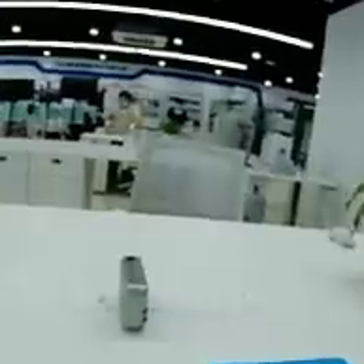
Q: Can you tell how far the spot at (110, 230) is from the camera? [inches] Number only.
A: 37.3
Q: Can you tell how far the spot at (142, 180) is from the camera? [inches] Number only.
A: 68.6
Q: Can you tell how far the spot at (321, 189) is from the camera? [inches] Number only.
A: 138.5
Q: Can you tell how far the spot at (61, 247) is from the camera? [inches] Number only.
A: 31.2
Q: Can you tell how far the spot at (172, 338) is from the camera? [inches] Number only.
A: 19.7
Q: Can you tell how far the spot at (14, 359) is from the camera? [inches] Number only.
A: 15.8
